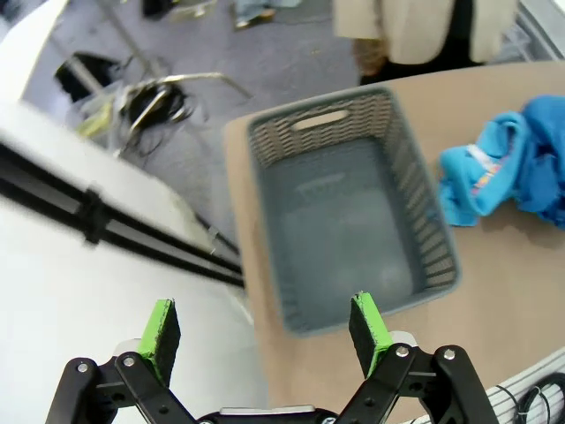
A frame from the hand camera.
Operator: Give the 3D distance separating pixel x=94, y=161 and pixel x=152, y=46. No need to be exact.
Robot: ~145 centimetres.
Operator: Give the 3D distance separating pixel x=97, y=144 and the tops at pixel x=512, y=169. No need to be exact.
Robot: ~199 centimetres.
Operator: Give the 3D distance separating pixel x=351, y=278 and pixel x=331, y=291. No need to be exact.
Robot: ~4 centimetres.
Operator: Give the 3D distance separating pixel x=278, y=153 and pixel x=185, y=262. No need to be exact.
Robot: ~24 centimetres.
